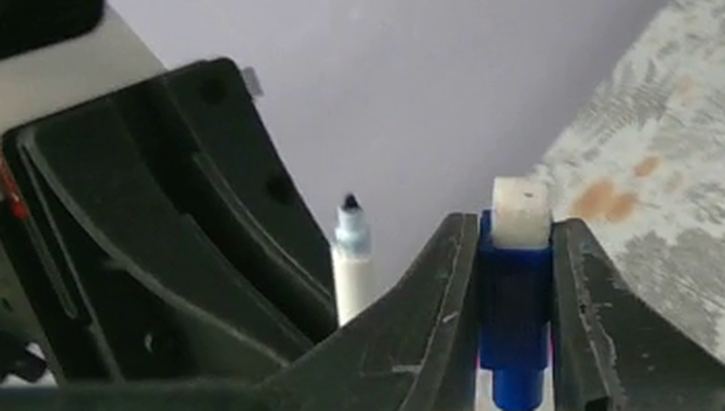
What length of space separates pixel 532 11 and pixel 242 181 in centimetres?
65.2

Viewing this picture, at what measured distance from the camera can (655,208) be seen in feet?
2.085

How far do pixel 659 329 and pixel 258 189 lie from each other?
0.510 ft

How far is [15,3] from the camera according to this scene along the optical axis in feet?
0.759

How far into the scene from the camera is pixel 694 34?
0.737 metres

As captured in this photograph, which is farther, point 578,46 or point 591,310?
point 578,46

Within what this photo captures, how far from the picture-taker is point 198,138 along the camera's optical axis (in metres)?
0.237

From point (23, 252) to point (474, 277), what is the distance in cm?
15.3

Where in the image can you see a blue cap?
[516,347]

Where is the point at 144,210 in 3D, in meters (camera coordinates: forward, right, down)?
(0.223, -0.050, 0.001)

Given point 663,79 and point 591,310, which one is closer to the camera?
point 591,310

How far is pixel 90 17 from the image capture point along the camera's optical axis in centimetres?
24.9

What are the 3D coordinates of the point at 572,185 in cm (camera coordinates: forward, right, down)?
(74.9, 17.9, -1.7)

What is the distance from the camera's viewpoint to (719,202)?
1.908 ft

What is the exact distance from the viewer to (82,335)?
0.247 m

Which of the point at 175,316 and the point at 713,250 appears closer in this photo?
the point at 175,316

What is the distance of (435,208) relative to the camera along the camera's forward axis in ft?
2.826

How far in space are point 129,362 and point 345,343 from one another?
0.498 ft
